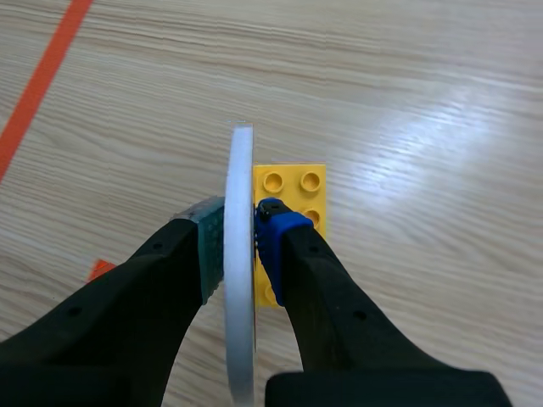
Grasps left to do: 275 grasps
depth from camera for the thin white board located at 243,297
[cm]
Answer:
7.5
Which is nearer to the camera, would you say: point 361,275 or point 321,348?
Answer:
point 321,348
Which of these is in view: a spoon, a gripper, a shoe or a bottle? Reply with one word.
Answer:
Gripper
Which is farther out, point 16,374 or the yellow studded brick plate located at 294,191?
Answer:
yellow studded brick plate located at 294,191
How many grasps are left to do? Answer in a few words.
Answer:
275 grasps
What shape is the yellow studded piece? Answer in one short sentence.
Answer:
It is rectangular with round studs on top.
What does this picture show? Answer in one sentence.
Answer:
A black gripper holds a thin white object edge-on above a yellow studded brick on a light wood-grain surface.
